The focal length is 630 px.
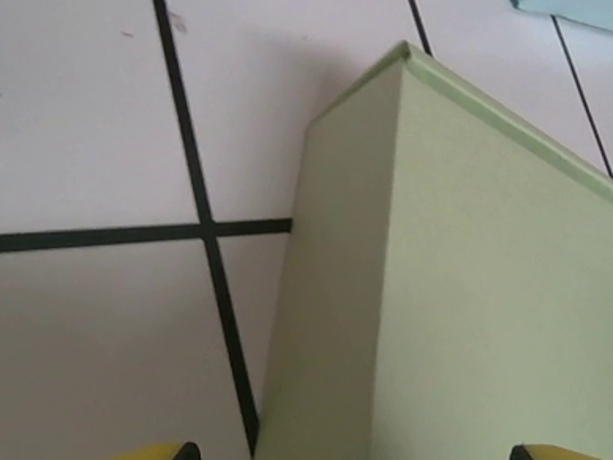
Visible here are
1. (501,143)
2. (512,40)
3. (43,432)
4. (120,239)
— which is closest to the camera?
(43,432)

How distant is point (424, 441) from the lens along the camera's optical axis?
0.110 metres

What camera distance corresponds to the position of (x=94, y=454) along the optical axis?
118 millimetres

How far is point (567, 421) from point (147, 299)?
96mm

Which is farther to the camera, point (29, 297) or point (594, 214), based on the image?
point (594, 214)

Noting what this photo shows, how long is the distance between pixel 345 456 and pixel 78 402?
0.051 m

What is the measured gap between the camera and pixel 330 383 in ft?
0.393

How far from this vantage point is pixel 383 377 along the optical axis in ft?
0.361

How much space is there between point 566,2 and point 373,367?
23.2cm

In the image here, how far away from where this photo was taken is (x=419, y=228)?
128 millimetres

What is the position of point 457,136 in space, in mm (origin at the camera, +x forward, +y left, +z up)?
(146, -36, 22)

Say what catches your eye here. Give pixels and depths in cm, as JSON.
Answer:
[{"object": "green paper box", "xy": [474, 339], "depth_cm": 12.7}]

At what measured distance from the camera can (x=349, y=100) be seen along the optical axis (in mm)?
159

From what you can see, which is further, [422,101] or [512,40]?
[512,40]

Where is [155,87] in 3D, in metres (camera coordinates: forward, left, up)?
(0.152, 0.036, 0.034)

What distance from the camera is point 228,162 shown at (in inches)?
6.18

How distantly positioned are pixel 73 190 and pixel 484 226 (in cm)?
8.9

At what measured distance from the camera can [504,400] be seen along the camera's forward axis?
126 millimetres
